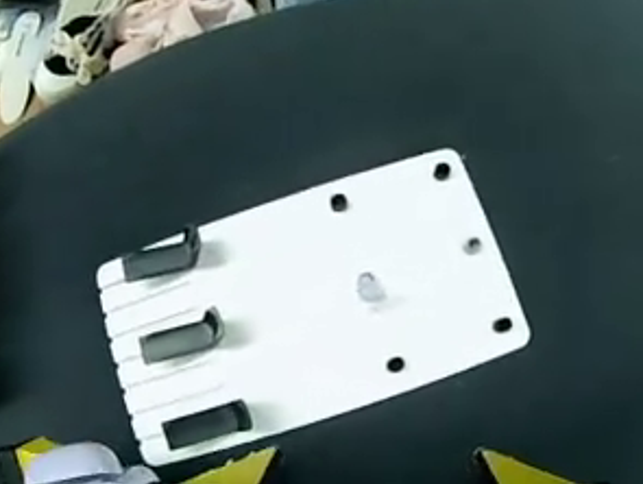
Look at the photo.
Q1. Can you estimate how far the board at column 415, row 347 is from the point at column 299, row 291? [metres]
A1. 0.090

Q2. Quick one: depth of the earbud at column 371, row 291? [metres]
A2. 0.292

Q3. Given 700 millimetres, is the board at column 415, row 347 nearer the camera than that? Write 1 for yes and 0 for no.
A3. 1

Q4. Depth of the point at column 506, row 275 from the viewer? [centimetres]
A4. 31.2

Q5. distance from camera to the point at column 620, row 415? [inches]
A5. 11.1

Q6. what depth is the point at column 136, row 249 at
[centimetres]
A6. 35.1

